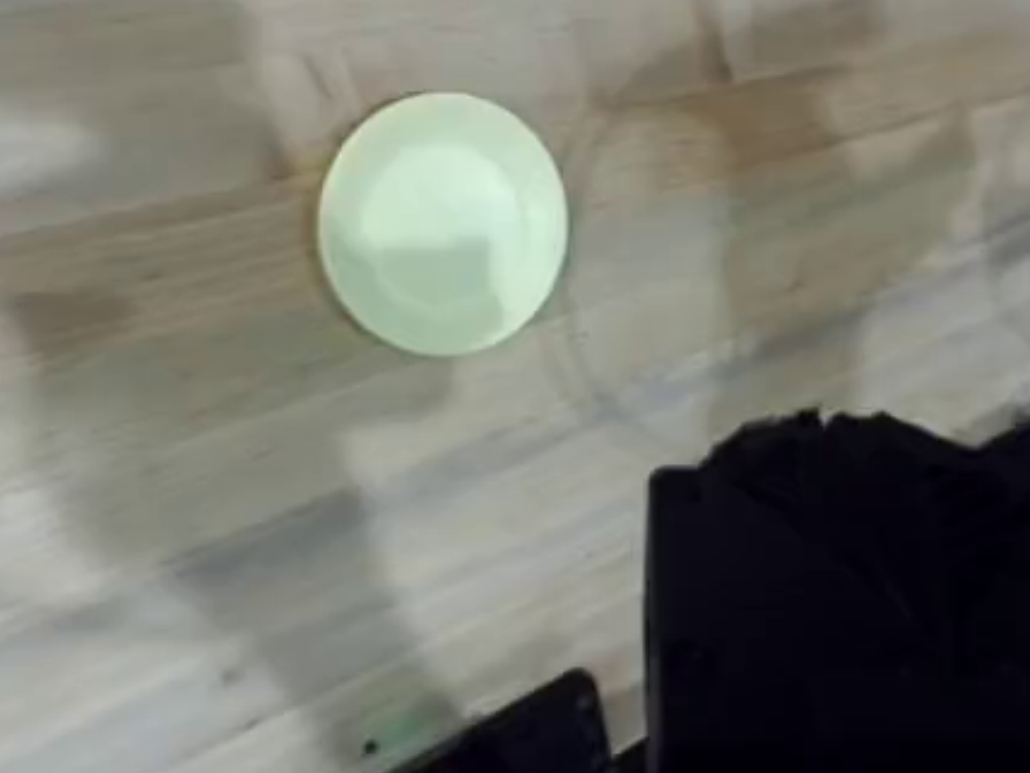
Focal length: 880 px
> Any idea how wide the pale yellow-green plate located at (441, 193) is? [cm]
Around 11.2 cm across.
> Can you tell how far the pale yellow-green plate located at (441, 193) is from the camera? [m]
That's 0.387 m.
